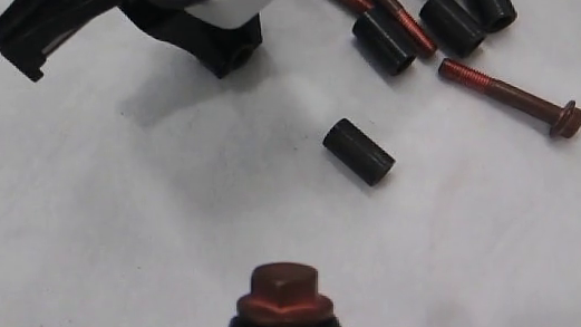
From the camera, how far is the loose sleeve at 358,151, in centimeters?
Approximately 26.4 centimeters
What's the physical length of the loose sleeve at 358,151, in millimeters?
Approximately 35 millimeters
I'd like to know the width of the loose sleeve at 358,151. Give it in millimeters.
Approximately 17 millimeters
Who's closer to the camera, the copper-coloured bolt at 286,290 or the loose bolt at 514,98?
The copper-coloured bolt
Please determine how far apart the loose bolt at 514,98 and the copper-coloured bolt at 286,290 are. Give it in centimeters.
Approximately 22.1 centimeters
